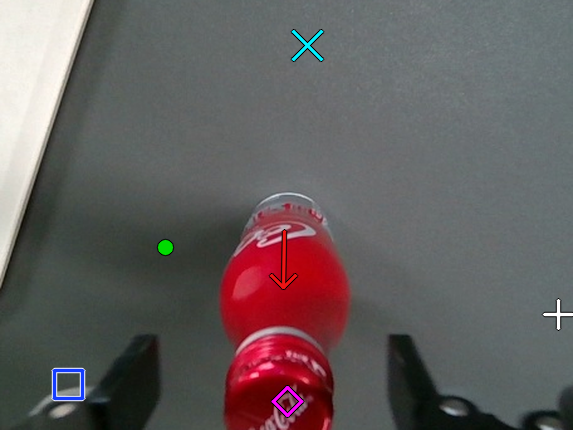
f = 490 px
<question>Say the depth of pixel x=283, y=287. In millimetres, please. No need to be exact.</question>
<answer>146 mm</answer>
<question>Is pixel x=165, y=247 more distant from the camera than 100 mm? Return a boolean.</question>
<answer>True</answer>
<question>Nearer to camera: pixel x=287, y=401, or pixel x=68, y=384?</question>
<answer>Pixel x=287, y=401</answer>
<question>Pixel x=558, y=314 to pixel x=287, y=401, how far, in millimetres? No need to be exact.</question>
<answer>262 mm</answer>
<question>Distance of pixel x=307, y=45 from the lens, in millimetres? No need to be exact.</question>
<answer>272 mm</answer>
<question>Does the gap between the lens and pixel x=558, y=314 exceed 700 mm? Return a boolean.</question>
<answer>False</answer>
